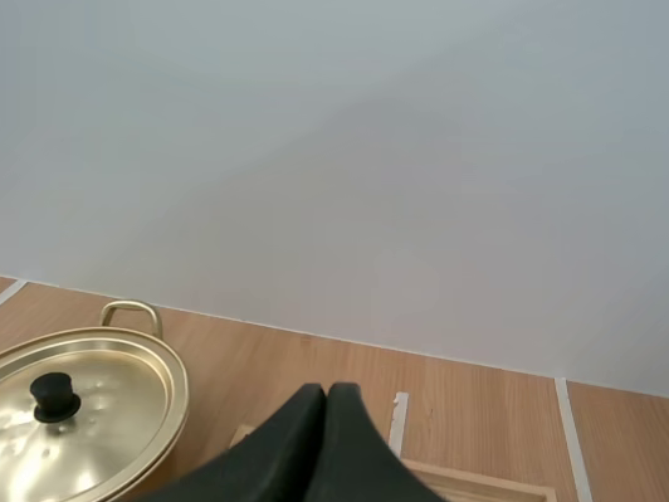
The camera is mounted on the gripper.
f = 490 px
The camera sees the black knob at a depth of 32.2 centimetres.
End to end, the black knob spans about 3.3 centimetres.
